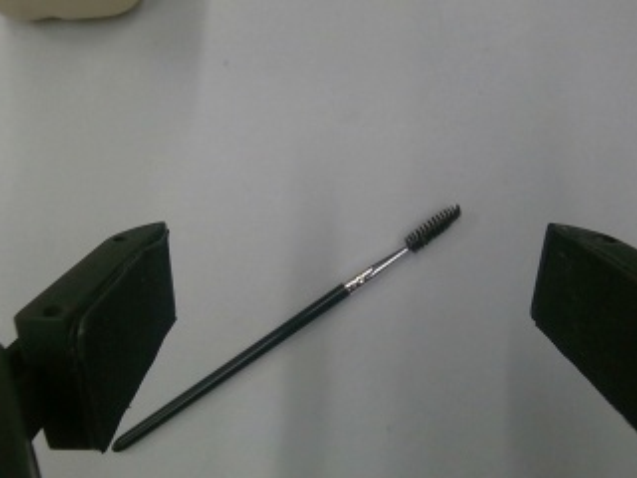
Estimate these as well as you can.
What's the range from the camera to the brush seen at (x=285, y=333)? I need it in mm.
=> 177 millimeters
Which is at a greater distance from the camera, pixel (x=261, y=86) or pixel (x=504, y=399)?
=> pixel (x=261, y=86)
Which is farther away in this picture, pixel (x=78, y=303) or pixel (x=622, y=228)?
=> pixel (x=622, y=228)
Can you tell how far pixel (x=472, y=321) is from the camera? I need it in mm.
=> 176 millimeters
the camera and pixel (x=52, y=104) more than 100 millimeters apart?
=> yes
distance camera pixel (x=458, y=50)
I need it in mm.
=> 193 millimeters
